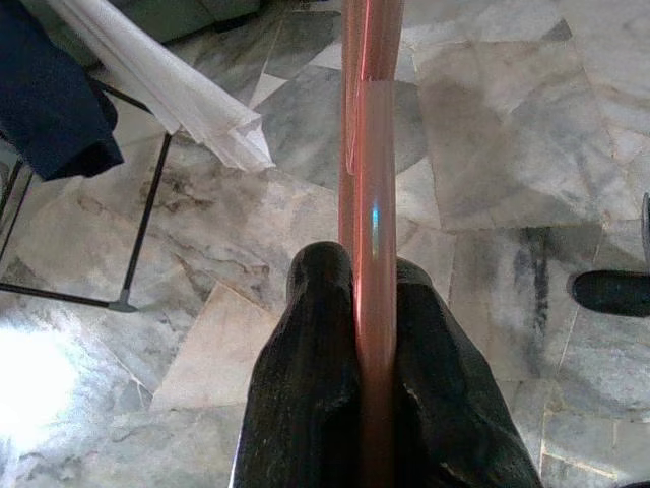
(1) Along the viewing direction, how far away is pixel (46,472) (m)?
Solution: Somewhere near 1.006 m.
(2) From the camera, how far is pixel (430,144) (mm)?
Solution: I'd estimate 876 mm.
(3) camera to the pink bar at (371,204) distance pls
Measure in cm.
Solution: Close to 6.6 cm.
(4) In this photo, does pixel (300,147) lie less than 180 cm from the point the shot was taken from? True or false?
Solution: True.
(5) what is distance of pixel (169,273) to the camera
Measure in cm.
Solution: The depth is 104.9 cm.
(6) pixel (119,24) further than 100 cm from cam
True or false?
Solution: False.
